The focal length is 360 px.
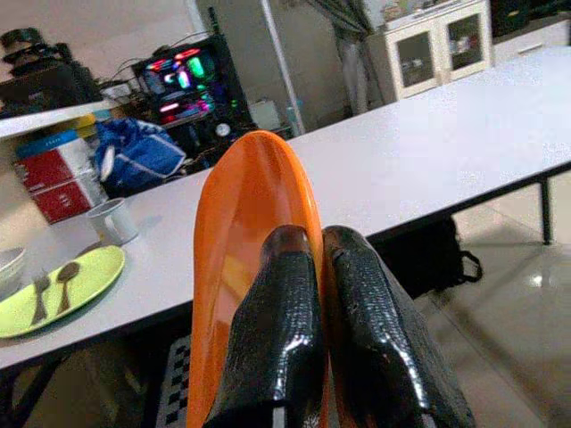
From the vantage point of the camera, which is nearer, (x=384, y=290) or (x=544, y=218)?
(x=384, y=290)

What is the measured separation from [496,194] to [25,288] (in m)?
0.77

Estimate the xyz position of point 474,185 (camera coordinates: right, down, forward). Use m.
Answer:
(0.251, -0.031, 0.478)

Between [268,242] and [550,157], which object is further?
[550,157]

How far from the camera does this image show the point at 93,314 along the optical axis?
49.4 cm

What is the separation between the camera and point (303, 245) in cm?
8.1

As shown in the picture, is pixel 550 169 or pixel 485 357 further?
pixel 485 357

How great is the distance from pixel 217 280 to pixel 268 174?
9.2 cm

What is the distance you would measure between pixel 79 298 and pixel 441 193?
54.7 centimetres

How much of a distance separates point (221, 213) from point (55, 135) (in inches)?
45.08

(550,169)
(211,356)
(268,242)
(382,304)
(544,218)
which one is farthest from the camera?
(544,218)

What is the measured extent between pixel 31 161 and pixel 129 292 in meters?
0.80

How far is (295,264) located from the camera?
7.2 cm

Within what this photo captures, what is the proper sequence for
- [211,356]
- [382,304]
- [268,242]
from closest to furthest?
[382,304] → [268,242] → [211,356]

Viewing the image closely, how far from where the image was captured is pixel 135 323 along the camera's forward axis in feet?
1.47

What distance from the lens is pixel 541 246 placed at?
1.25 m

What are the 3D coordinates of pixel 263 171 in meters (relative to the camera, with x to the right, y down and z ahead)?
(-0.009, -0.016, 0.155)

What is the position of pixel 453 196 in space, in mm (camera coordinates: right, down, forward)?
(221, -16, 472)

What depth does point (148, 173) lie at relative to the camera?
115.5 centimetres

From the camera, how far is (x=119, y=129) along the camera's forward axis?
3.792 ft

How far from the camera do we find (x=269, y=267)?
74 mm

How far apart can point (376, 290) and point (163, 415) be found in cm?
102.3

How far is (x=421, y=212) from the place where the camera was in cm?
46.4
